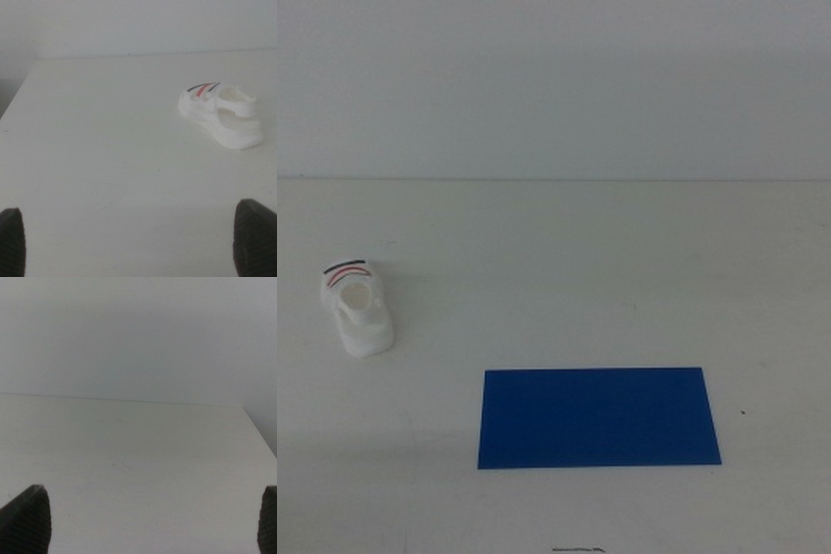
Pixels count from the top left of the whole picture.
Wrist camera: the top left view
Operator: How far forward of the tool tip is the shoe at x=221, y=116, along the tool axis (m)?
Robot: 0.293 m
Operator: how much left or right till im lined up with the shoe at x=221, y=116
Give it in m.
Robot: Right by 0.115 m
